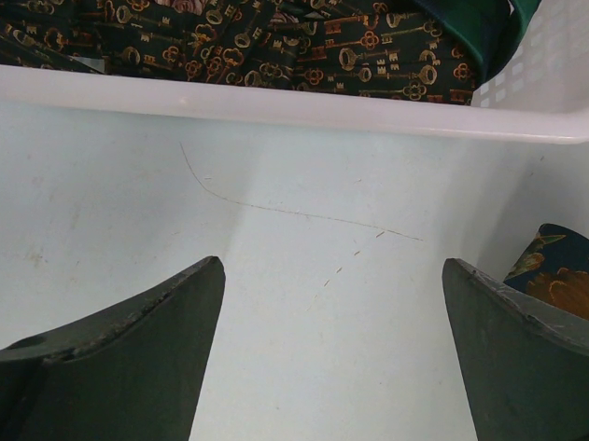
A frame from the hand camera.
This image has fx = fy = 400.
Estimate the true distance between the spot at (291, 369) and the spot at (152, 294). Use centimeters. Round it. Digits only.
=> 15
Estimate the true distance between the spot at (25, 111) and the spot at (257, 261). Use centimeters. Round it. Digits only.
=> 17
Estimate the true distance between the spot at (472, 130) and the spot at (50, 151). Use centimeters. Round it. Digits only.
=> 24
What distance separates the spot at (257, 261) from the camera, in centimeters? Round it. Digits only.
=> 25
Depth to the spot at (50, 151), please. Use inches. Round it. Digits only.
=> 10
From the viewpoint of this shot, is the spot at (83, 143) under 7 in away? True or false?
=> false
